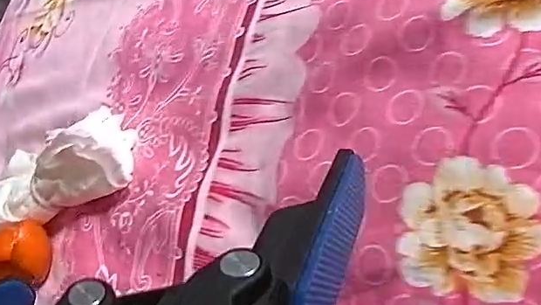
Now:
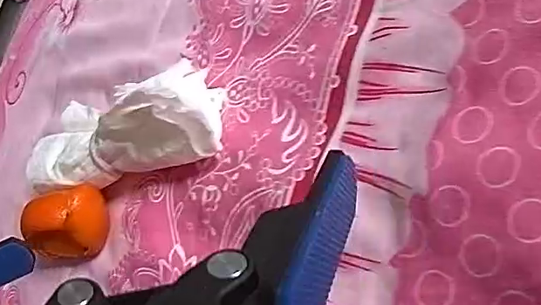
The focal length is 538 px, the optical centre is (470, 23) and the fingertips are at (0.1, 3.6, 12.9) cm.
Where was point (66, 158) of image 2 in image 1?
[13, 198]
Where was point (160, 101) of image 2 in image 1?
[79, 141]
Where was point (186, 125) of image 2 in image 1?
[101, 160]
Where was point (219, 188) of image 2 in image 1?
[131, 214]
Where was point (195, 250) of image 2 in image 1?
[115, 268]
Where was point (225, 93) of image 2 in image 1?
[136, 133]
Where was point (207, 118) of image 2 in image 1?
[116, 153]
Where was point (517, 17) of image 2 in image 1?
[342, 50]
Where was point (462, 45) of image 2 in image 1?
[304, 78]
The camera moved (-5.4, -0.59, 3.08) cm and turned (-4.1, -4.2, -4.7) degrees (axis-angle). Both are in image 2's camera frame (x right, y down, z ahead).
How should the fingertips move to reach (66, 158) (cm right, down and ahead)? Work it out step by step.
Match in image 1: (13, 198)
Lens distortion: too large to triangulate
Depth ≈ 23.5 cm
Right of the camera ≈ -23.0 cm
Down from the camera ≈ 7.7 cm
Offset = (right, down, depth) - fingertips = (-23.0, 7.7, 23.5) - (0.1, 3.6, 12.9) = (-23.1, 4.1, 10.6) cm
Between the fingers? no
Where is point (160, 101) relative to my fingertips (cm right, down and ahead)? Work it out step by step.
Match in image 1: (79, 141)
Lens distortion: too large to triangulate
Depth ≈ 21.2 cm
Right of the camera ≈ -14.0 cm
Down from the camera ≈ 3.5 cm
Offset = (right, down, depth) - fingertips = (-14.0, 3.5, 21.2) - (0.1, 3.6, 12.9) = (-14.1, -0.1, 8.3) cm
Between the fingers? no
